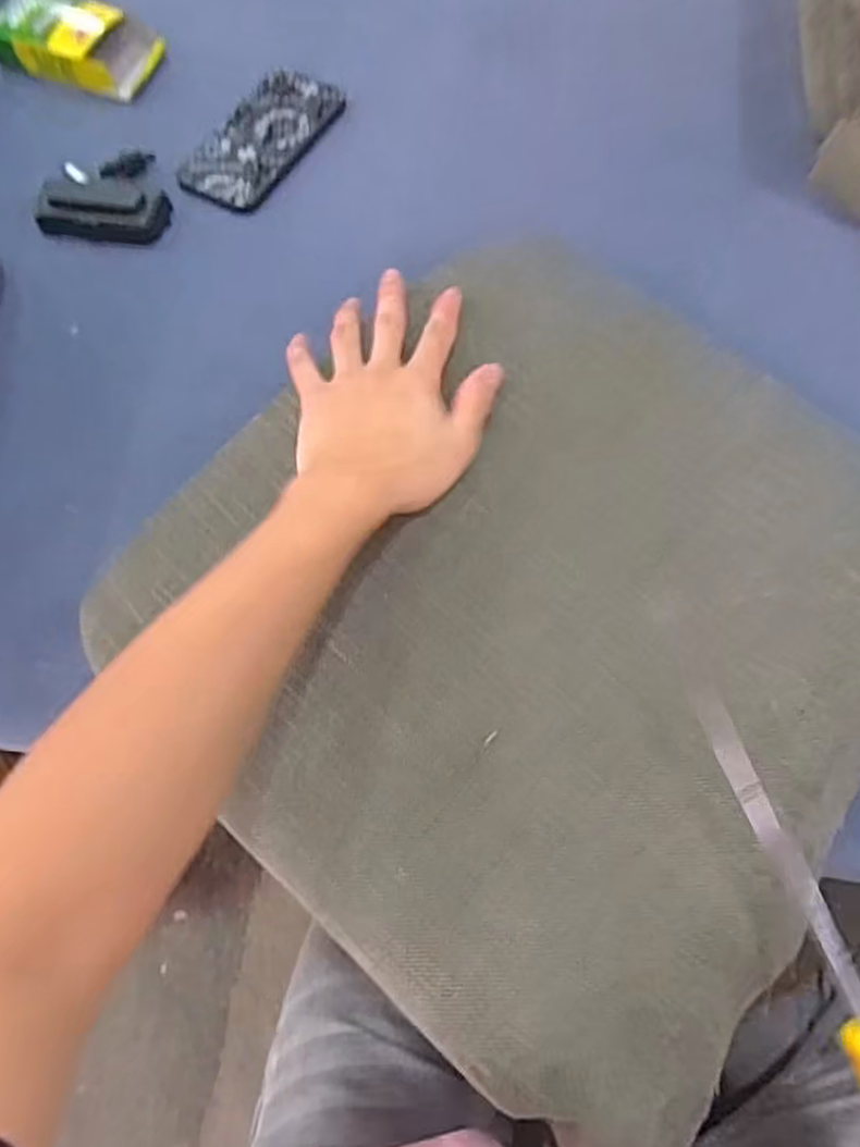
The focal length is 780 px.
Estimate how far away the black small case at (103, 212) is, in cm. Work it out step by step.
Opposite edges: (36, 205), (171, 216)
Actual size across the line of sight ~ 11.4 cm
Size in pixels = sqrt((171 - 36)**2 + (216 - 205)**2) = 135 px
Distance from the camera = focal length * actual size / size in pixels = 780 * 11.4 / 135 = 65.9 cm
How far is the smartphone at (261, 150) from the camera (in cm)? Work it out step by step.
Opposite edges: (321, 80), (205, 200)
Actual size across the line of sight ~ 14.6 cm
Size in pixels = sqrt((321 - 205)**2 + (200 - 80)**2) = 167 px
Distance from the camera = focal length * actual size / size in pixels = 780 * 14.6 / 167 = 68.2 cm
